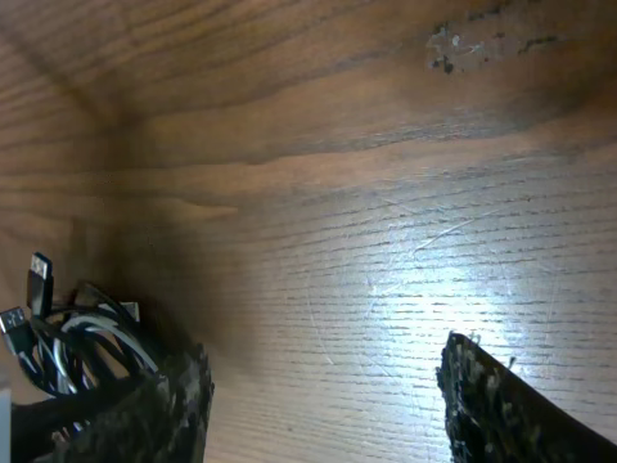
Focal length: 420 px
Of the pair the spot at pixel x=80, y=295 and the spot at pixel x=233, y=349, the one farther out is the spot at pixel x=80, y=295.
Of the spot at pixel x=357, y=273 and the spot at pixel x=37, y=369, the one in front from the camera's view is the spot at pixel x=357, y=273.
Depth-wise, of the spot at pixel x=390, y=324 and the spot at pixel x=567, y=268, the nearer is the spot at pixel x=567, y=268.
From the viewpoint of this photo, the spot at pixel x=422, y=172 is 6.0 inches away.
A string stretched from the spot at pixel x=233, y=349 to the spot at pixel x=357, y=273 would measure 3.8 inches.
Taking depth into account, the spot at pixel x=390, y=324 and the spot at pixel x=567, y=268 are 2.9 inches apart.
